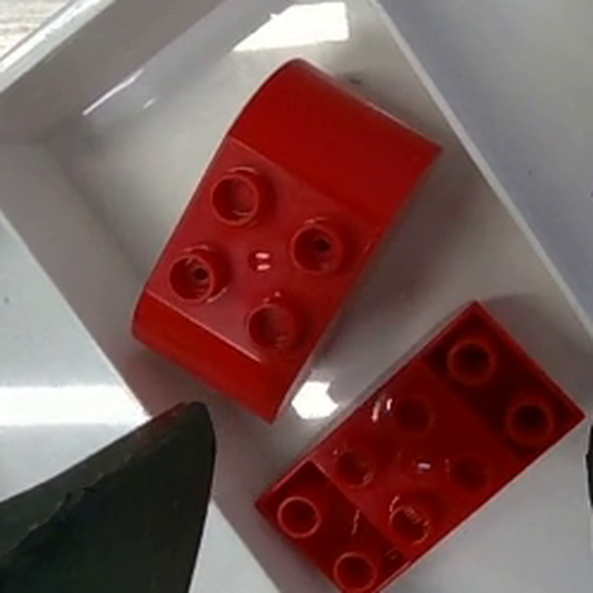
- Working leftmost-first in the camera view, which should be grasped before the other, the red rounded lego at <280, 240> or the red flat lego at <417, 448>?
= the red rounded lego
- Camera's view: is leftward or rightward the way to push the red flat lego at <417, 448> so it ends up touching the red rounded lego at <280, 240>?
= leftward
